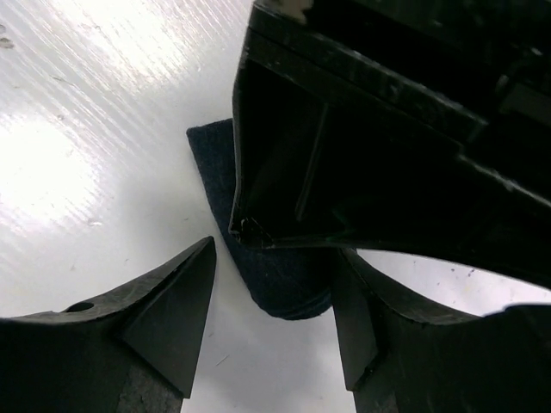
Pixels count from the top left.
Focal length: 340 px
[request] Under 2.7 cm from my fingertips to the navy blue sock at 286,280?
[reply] yes
